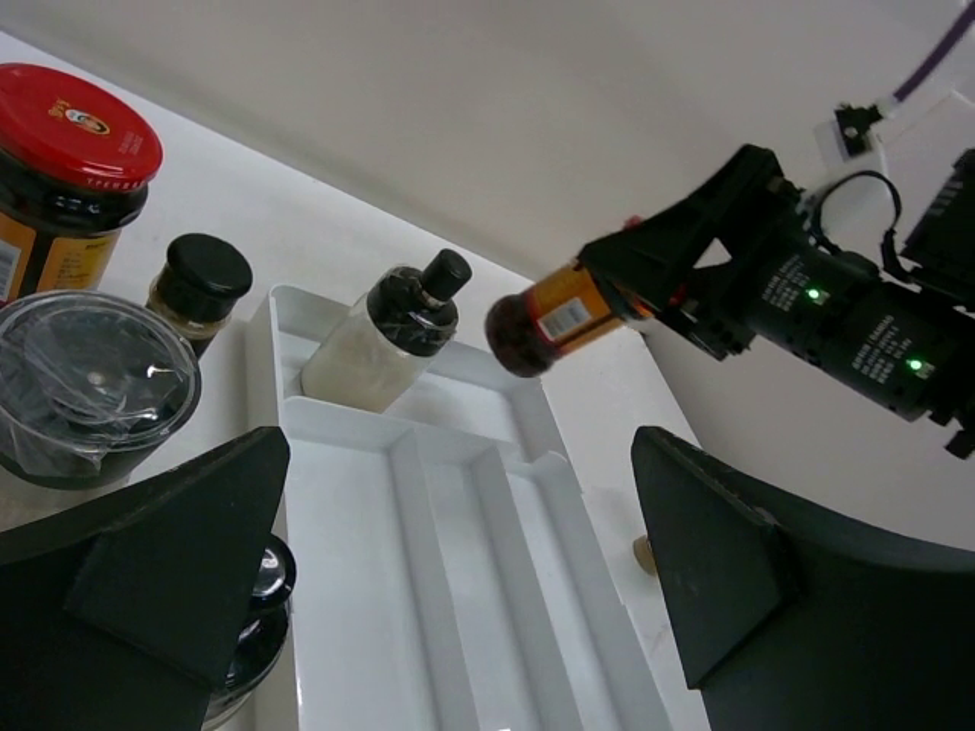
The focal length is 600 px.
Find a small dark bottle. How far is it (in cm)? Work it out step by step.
Location: (204, 277)
Edge pixels: (167, 262), (230, 313)
Apparent size = √((230 - 167)² + (313 - 262)²) = 81 px
Real size ≈ 3.6 cm
Distance = focal length × real size / apparent size = 600 × 3.6 / 81 = 26.7 cm
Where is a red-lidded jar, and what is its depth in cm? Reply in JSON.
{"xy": [79, 156], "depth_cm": 23.3}
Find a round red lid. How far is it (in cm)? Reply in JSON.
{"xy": [66, 128], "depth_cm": 23.6}
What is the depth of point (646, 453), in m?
0.14
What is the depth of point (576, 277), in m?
0.40
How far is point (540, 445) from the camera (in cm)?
53.6
